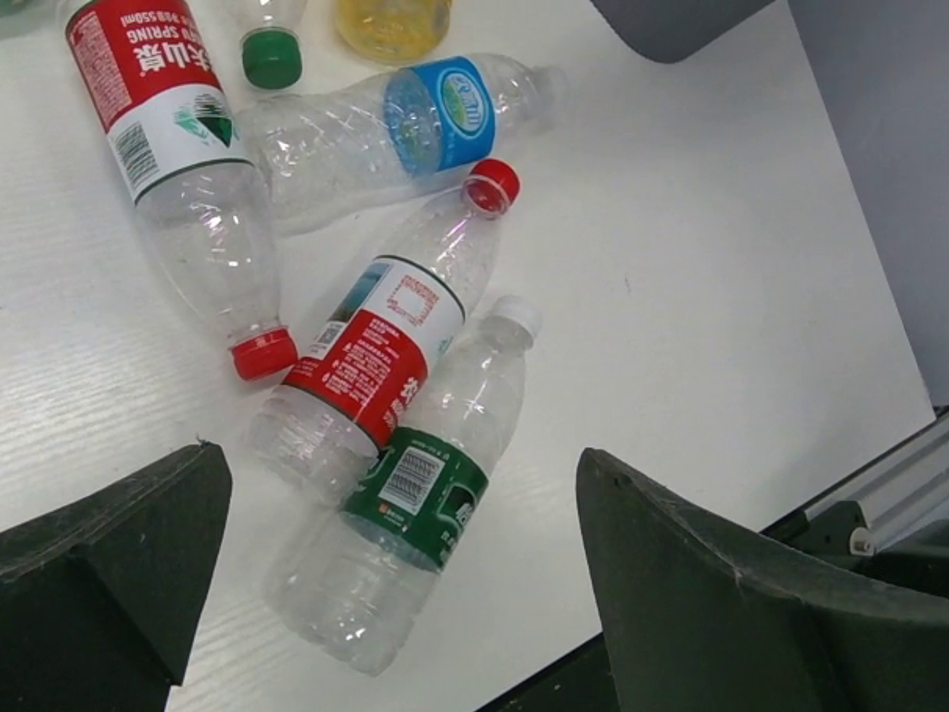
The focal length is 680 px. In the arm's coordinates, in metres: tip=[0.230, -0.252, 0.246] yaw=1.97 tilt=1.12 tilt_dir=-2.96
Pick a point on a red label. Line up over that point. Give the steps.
Red label: pixel (132, 38)
Where the gripper would land: (237, 487)
Offset right in the image ≈ -0.070 m
Offset up in the image ≈ 0.205 m
Image right, in the arm's axes = (cos(yaw), sin(yaw)) = (cos(1.97), sin(1.97)) = (-0.389, 0.921)
Image up, in the arm's axes = (-sin(yaw), cos(yaw)) = (-0.921, -0.389)
Move = offset right × image right + offset up × image up = -0.070 × (-0.389, 0.921) + 0.205 × (-0.921, -0.389) = (-0.162, -0.144) m
Target = tip + move = (0.230, -0.252) + (-0.162, -0.144) = (0.068, -0.396) m
Length of the move = √((-0.162)² + (-0.144)²) = 0.217 m
Lined up to begin with (within 0.02 m)? 0.217 ≥ 0.02, so no
